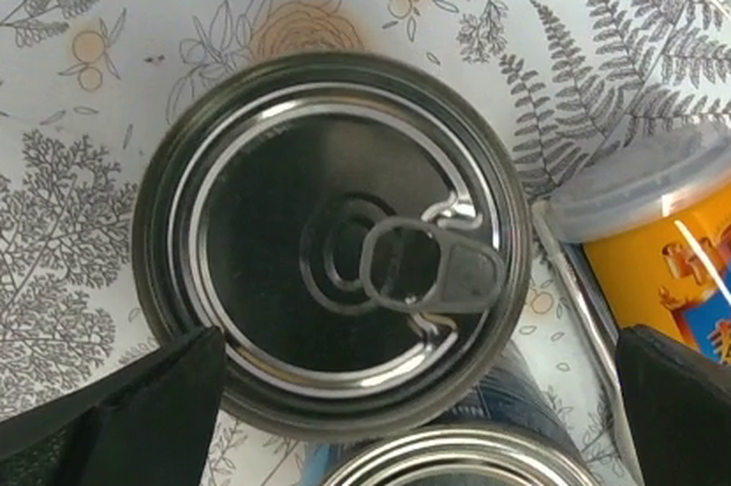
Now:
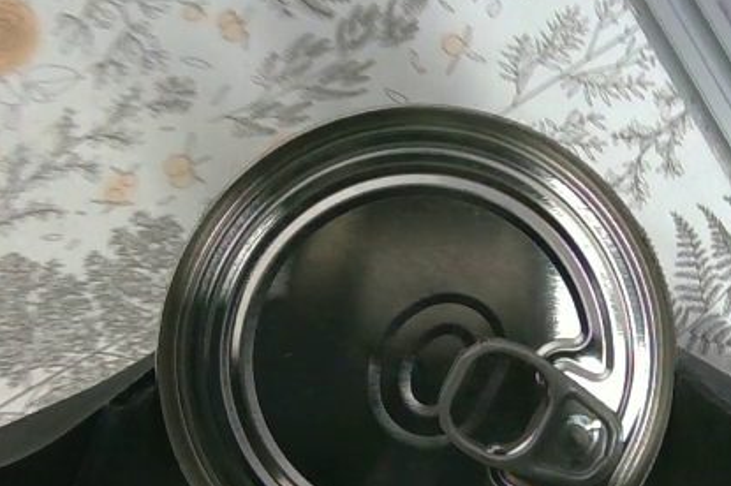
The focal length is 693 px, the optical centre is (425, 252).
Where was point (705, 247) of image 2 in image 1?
[624, 7]
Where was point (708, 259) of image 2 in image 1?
[632, 21]
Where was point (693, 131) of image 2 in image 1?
out of view
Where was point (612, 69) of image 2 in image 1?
out of view
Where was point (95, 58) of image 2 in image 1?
out of view
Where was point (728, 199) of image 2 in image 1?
out of view
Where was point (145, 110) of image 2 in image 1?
out of view
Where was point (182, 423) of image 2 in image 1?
on the gripper
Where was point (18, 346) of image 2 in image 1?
out of view
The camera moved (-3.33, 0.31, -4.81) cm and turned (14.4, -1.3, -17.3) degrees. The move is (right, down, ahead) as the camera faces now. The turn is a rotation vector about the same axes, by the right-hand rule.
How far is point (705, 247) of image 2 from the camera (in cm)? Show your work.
Match in image 1: (624, 7)
Lens distortion: small
Corrected for the turn = (624, 7) rotated by (-14.4, 1.3, 17.3) degrees = (668, 256)
Shift in x = 668 - 705 = -37 px
Pixels from centre = 668 - 425 = 243 px
Depth = (focal length * move right - pixels from centre * move ahead) / shift = (693 * (-3.33) - 243 * (-4.81)) / (-37) = (-2307.69 - (-1168.83)) / (-37) = -1138.86 / (-37) = 30.8 cm
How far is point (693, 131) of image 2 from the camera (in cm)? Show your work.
Match in image 1: out of view, so can't triangulate
Depth ~ 31.1 cm
